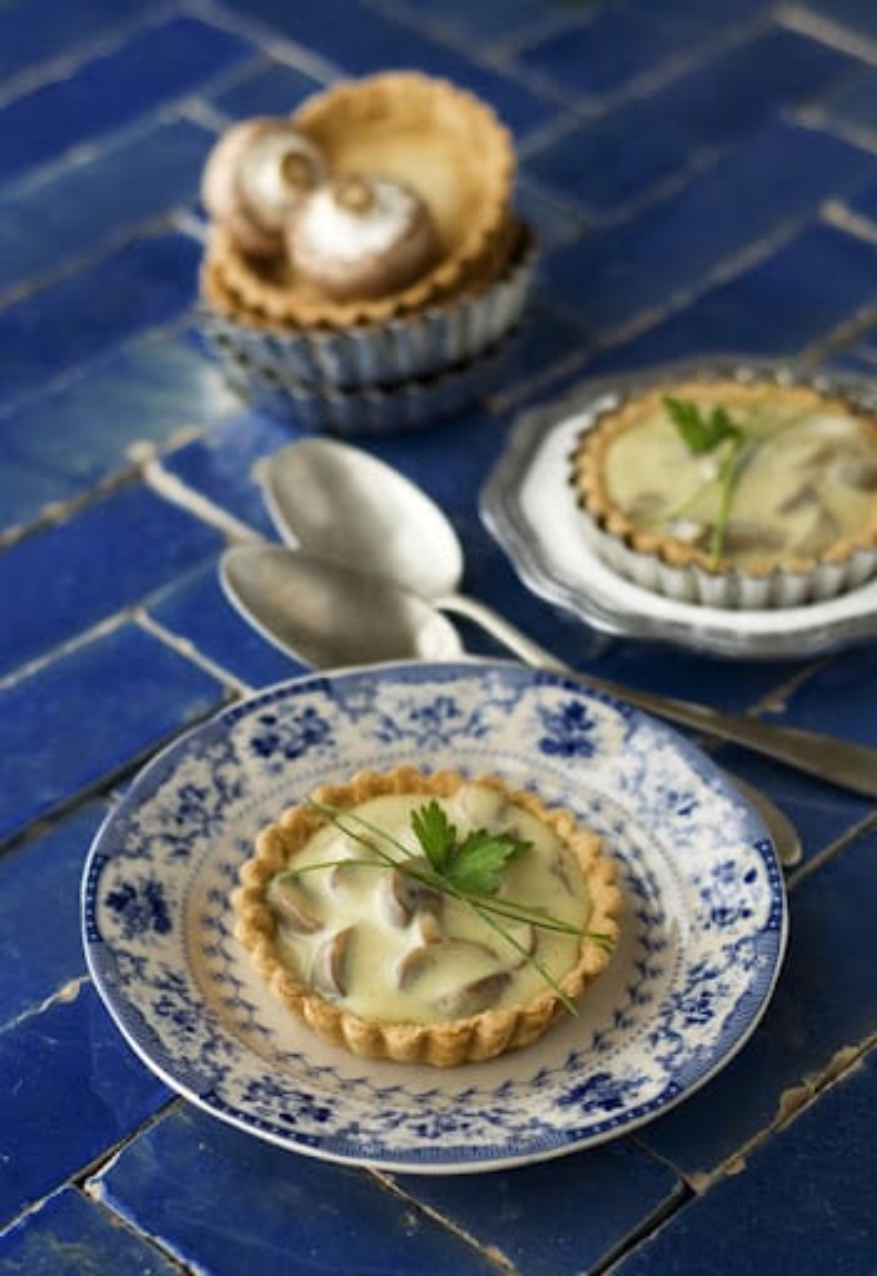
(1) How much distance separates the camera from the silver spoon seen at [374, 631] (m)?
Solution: 0.989 metres
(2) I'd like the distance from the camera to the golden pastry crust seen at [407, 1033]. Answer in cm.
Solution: 83.0 centimetres
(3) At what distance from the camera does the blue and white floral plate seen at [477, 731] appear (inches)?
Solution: 36.9 inches
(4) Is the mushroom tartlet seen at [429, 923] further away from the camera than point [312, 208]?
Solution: no
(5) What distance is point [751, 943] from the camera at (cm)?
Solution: 85.8 centimetres
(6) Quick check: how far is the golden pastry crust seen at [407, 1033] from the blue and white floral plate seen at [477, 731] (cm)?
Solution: 13.1 centimetres
